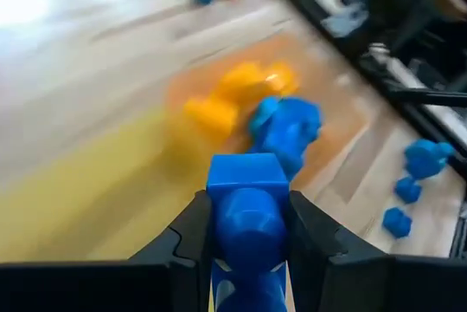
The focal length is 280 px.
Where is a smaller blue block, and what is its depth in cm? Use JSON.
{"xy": [396, 221], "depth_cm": 41.6}
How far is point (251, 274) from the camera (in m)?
0.093
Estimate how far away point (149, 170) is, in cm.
31.8
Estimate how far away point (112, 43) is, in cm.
37.7
